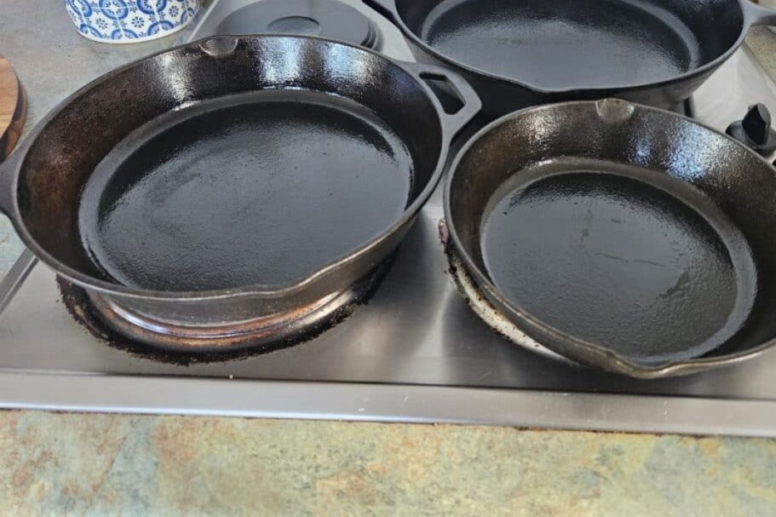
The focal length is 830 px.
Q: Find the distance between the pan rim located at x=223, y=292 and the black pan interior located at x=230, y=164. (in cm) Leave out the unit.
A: 20.8
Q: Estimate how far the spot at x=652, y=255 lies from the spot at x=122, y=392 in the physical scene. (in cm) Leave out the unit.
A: 36.5
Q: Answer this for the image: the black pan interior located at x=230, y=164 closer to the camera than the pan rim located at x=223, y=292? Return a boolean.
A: False
